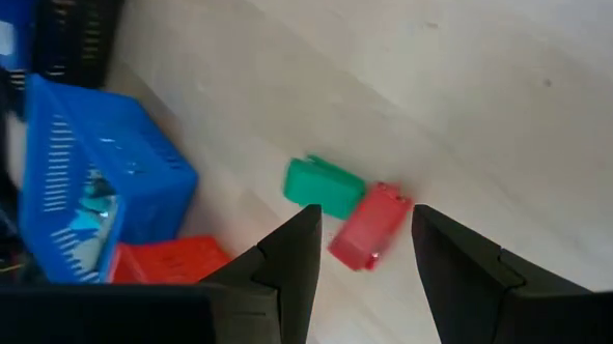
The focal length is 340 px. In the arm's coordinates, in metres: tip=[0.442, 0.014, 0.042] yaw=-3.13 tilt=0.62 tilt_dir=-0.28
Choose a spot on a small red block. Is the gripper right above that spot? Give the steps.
Small red block: at (368, 226)
Where the gripper would land: (418, 188)
Error right in the picture ~ -0.011 m
Error up in the picture ~ -0.012 m
Picture right, in the arm's axes = (cos(yaw), sin(yaw)) = (cos(-3.13), sin(-3.13)) = (-1.000, -0.012)
Picture up, in the arm's axes = (-sin(yaw), cos(yaw)) = (0.012, -1.000)
Move = error right * picture right + error up * picture up = -0.011 * (-1.000, -0.012) + (-0.012) * (0.012, -1.000) = (0.011, 0.012) m
Goal = tip + move = (0.442, 0.014) + (0.011, 0.012) = (0.453, 0.026) m
Length of the move = sqrt(0.011**2 + 0.012**2) = 0.016 m
Lined up (within 0.02 m)? 0.016 < 0.02, so yes
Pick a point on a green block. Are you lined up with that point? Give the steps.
Green block: at (324, 184)
Where the gripper would land: (418, 188)
Error right in the picture ~ -0.037 m
Error up in the picture ~ 0.000 m
Picture right, in the arm's axes = (cos(yaw), sin(yaw)) = (cos(-3.13), sin(-3.13)) = (-1.000, -0.012)
Picture up, in the arm's axes = (-sin(yaw), cos(yaw)) = (0.012, -1.000)
Move = error right * picture right + error up * picture up = -0.037 * (-1.000, -0.012) + 0.000 * (0.012, -1.000) = (0.037, 0.000) m
Goal = tip + move = (0.442, 0.014) + (0.037, 0.000) = (0.479, 0.014) m
Length of the move = sqrt(0.037**2 + 0.000**2) = 0.037 m
Lined up (within 0.02 m)? 0.037 >= 0.02, so no
